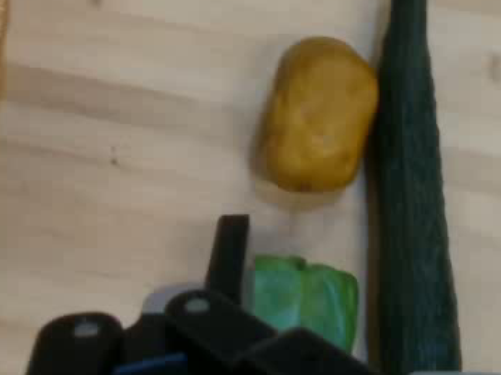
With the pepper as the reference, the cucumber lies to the right in the picture.
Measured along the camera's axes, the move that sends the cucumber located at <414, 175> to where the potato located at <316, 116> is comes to 5.0 cm to the left, 3.1 cm up and 0.2 cm back.
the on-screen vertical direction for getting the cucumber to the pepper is down
